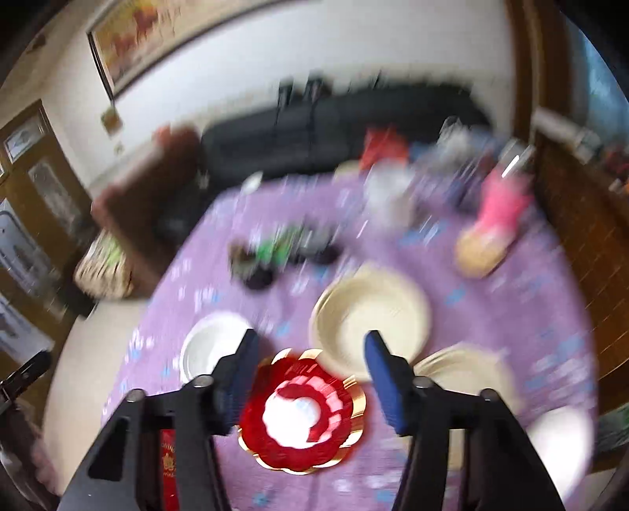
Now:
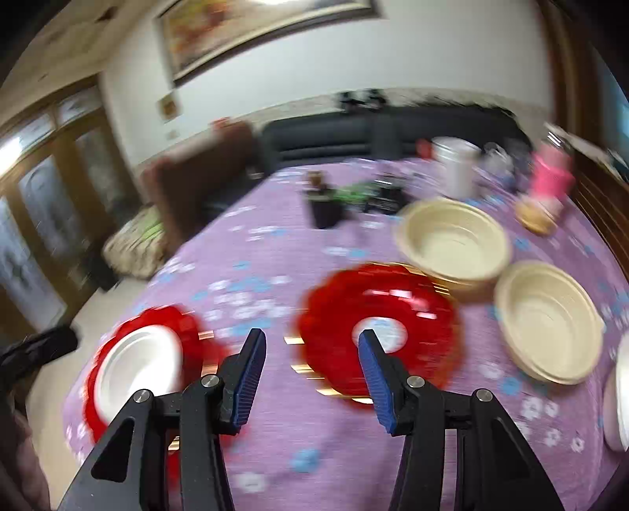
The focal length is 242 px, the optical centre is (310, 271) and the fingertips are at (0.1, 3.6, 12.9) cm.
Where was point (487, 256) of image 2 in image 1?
[401, 336]
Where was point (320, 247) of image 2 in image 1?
[250, 321]
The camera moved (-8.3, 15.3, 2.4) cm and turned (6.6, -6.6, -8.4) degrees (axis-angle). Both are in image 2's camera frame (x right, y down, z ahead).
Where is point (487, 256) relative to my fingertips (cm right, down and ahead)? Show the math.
Match in image 1: (401, 336)
Lens distortion: too large to triangulate
Estimated depth ≈ 23.7 cm
Right of the camera ≈ 21.5 cm
Down from the camera ≈ -1.8 cm
Offset = (right, down, depth) − fingertips = (21.5, -1.8, 23.7) − (0.1, 3.6, 12.9) = (21.4, -5.4, 10.8) cm
Would closing now pinch that exact spot? no
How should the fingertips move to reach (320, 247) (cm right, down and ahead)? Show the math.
Match in image 1: (250, 321)
Lens distortion: small
Without the rotation = (250, 321) rotated by (-6.6, 6.6, 8.4) degrees = (269, 342)
Disparity in y = 342 − 247 = 95 px
Pixels from centre = 342 − 271 = 71 px
Depth = (focal length × move down − pixels from centre × move ahead) / disparity = (242 × 15.3 − 71 × 2.4) / 95 = (3702.6 − 170.4) / 95 = 3532.2 / 95 = 37.2 cm
Right of the camera ≈ 1.4 cm
Down from the camera ≈ -3.8 cm
Offset = (right, down, depth) − fingertips = (1.4, -3.8, 37.2) − (0.1, 3.6, 12.9) = (1.3, -7.4, 24.3) cm
Would closing now pinch that exact spot? no
